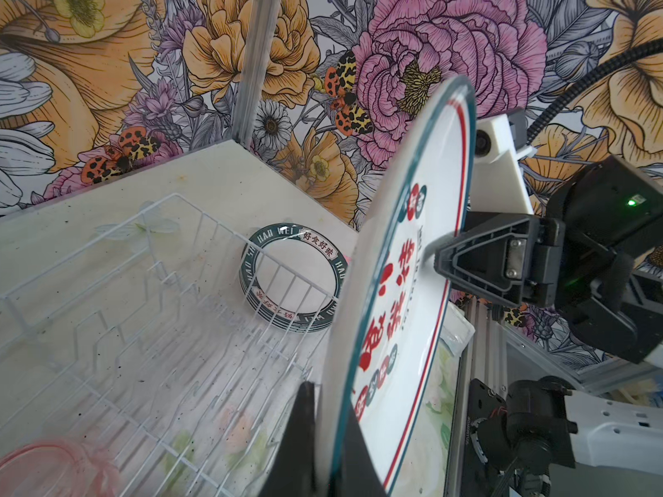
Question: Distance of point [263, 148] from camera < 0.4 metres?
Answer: Nope

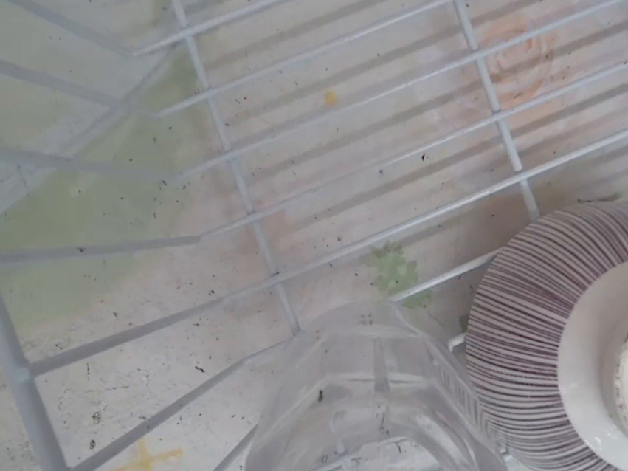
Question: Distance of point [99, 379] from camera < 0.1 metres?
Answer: Nope

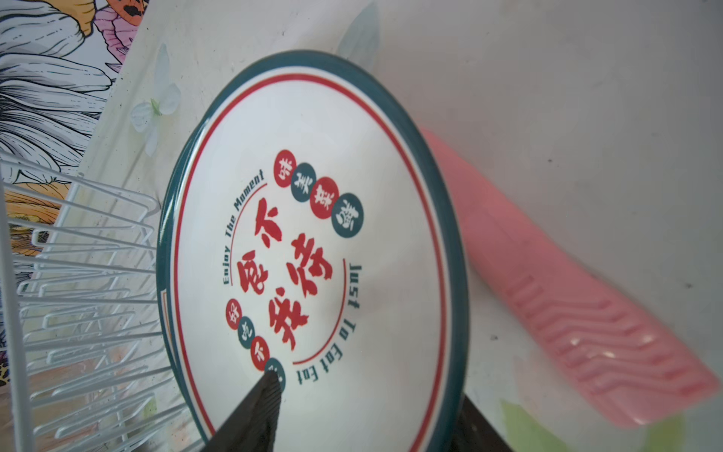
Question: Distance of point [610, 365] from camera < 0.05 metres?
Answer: Nope

